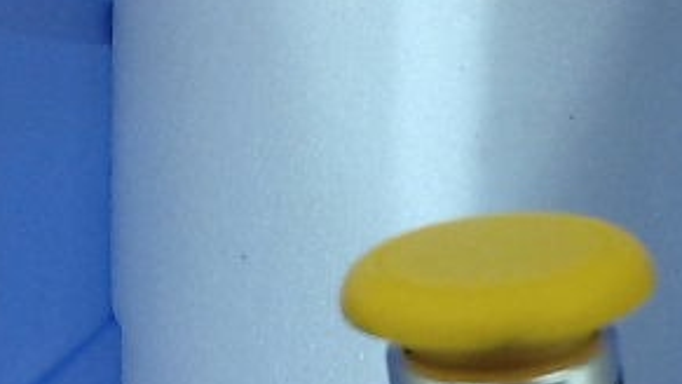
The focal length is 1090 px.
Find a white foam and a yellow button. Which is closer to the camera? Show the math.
White foam: pixel (399, 17), depth ≈ 28.5 cm
Yellow button: pixel (488, 286), depth ≈ 13.7 cm
Depths: 13.7 < 28.5
Closer to the camera: yellow button
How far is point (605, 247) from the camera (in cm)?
14.7
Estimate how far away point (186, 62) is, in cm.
28.2
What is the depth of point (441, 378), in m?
0.14
